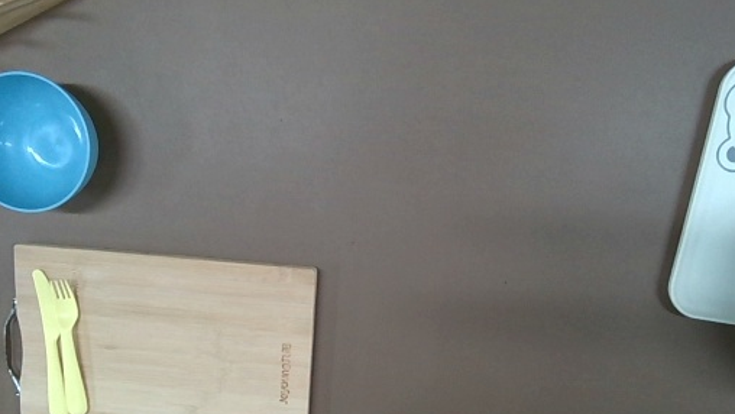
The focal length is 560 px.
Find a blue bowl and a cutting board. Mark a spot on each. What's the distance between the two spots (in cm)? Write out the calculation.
Blue bowl: pixel (26, 133), depth: about 57.2 cm
Cutting board: pixel (196, 346), depth: about 61.0 cm
Gap in the image plane: about 27.8 cm
Depth gap = 61.0 - 57.2 = 3.8 cm
Straight-line distance = sqrt(gap in the image plane^2 + depth gap^2) = sqrt(27.8^2 + 3.8^2) = 28.1 cm
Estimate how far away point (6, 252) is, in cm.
61.4
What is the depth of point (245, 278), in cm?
59.4
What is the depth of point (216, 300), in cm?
59.9
